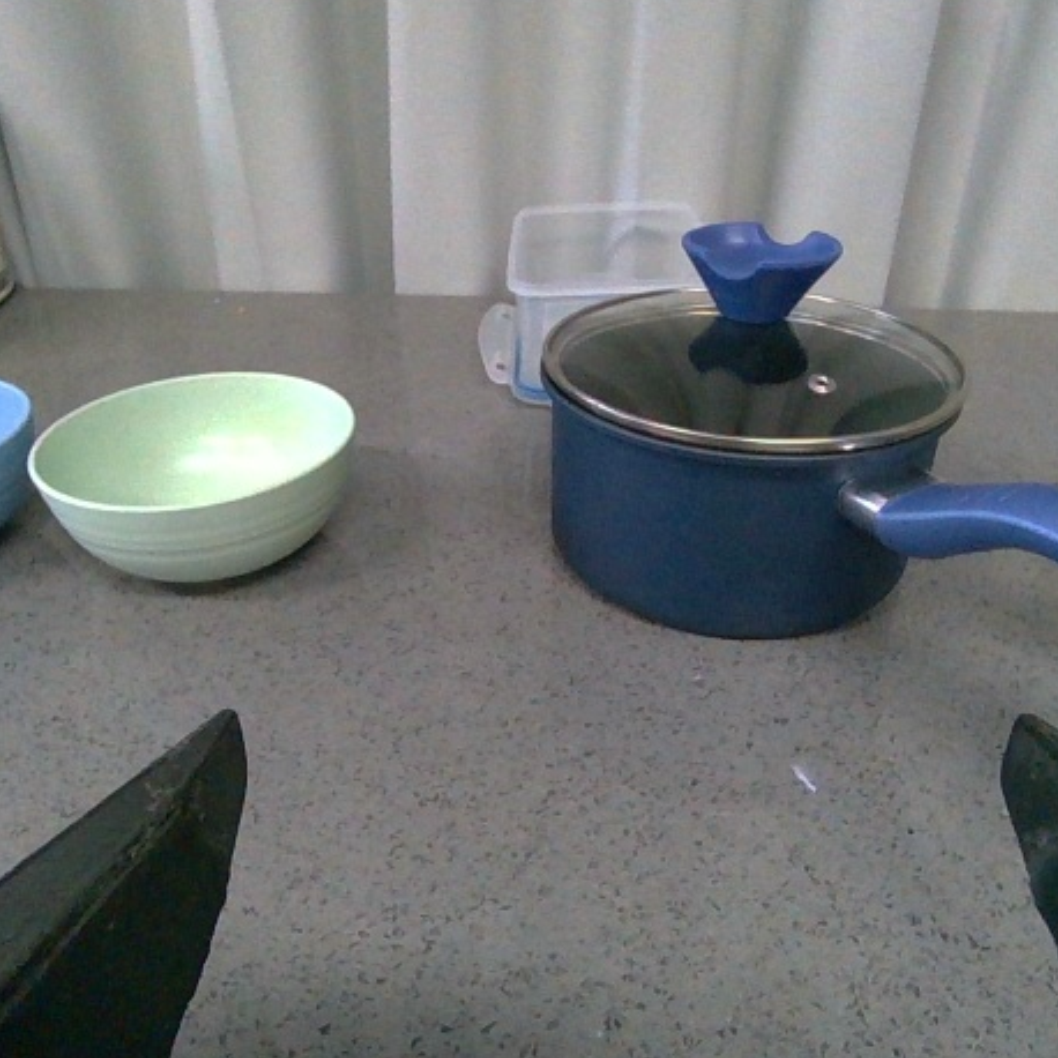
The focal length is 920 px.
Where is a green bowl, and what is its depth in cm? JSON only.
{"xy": [204, 474], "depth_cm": 44.1}
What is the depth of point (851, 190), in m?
0.66
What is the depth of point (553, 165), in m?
0.69
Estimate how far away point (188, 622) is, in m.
0.36
